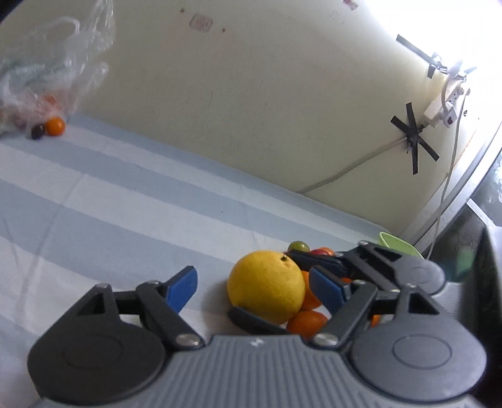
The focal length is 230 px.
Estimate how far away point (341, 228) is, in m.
0.456
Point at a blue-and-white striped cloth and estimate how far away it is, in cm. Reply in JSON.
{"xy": [125, 219], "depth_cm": 19.5}
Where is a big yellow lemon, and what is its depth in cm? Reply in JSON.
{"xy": [267, 287], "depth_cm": 15.5}
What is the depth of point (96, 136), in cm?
27.6
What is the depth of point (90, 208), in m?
0.179
